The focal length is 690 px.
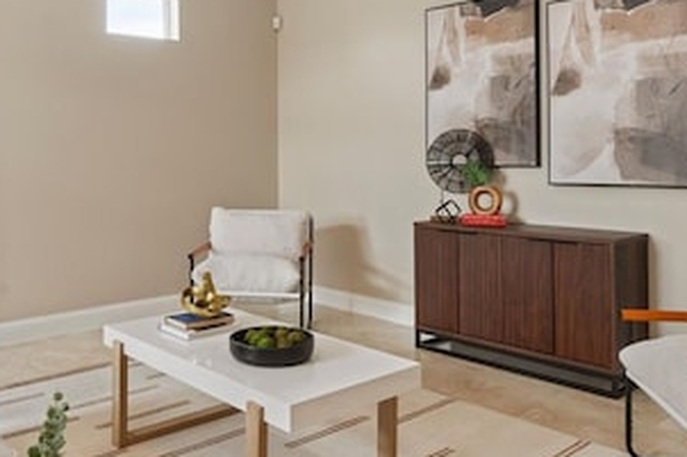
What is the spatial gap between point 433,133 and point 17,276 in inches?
110

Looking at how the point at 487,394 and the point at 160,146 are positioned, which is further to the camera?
the point at 160,146

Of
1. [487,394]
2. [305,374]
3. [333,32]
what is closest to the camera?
[305,374]

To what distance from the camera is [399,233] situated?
15.8ft

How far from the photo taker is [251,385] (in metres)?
2.29

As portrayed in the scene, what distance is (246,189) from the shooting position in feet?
18.0

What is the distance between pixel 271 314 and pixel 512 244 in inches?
76.7

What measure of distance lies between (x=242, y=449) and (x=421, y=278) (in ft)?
5.71

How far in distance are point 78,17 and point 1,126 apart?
89 cm

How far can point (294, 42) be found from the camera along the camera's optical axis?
5.42m

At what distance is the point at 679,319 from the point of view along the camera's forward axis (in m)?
2.71

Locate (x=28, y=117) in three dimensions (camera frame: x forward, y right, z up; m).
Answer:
(4.22, -2.00, 0.71)

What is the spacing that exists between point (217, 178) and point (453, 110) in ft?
6.30

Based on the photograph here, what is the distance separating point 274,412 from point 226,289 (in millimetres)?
2199

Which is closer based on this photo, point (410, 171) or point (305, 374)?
point (305, 374)

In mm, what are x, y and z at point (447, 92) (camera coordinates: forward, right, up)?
(4418, 658, 891)

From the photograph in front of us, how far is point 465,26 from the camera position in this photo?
168 inches

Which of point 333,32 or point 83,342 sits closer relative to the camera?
point 83,342

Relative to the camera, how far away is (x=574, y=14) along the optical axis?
148 inches

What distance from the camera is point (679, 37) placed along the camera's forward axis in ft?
11.2

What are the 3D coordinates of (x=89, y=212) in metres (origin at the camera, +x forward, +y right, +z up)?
(4.57, -1.71, 0.12)

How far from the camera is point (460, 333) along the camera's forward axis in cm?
408

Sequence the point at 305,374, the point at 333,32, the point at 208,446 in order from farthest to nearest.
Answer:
the point at 333,32
the point at 208,446
the point at 305,374
